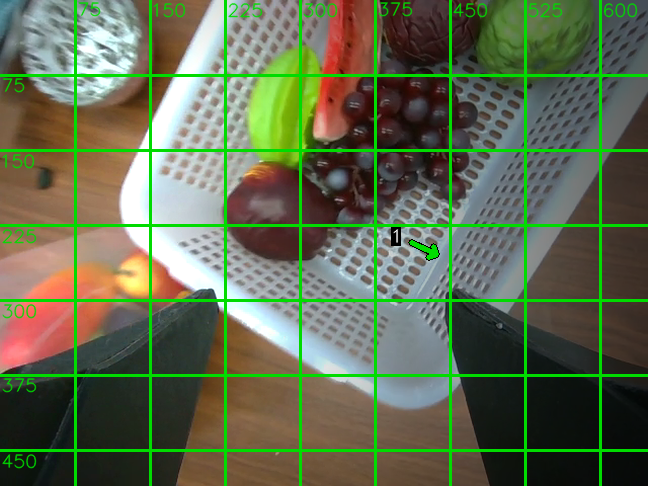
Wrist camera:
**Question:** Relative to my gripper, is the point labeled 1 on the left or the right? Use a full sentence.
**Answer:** To grasp the point labeled 1, the jaws have to slide right.

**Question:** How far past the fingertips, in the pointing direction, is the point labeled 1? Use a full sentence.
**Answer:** Measured along the approach axis, the fingertips are short of the point labeled 1 by 13.3 cm.

